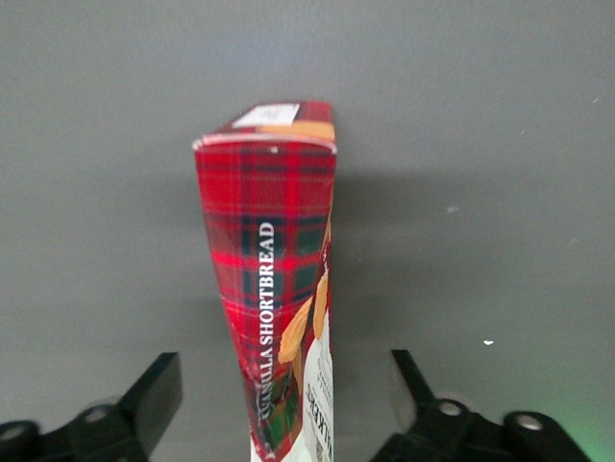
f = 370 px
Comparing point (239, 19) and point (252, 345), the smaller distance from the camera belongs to point (252, 345).
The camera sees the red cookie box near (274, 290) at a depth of thirteen centimetres.
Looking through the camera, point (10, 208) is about twenty-two centimetres away.
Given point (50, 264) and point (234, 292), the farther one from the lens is point (50, 264).
